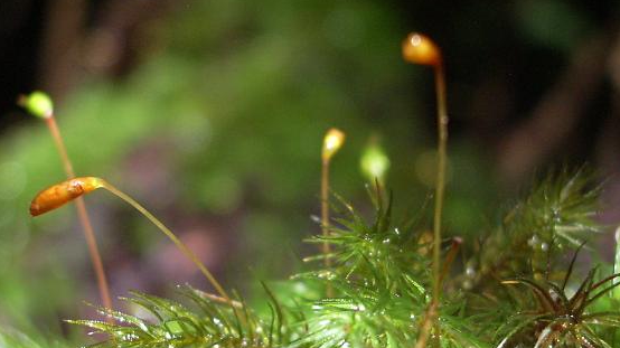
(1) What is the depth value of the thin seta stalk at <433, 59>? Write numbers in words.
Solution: Sixty-nine millimetres
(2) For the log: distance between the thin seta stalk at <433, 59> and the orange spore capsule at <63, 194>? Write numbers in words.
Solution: Twenty-two millimetres
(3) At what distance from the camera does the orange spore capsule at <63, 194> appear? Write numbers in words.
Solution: Sixty-eight millimetres
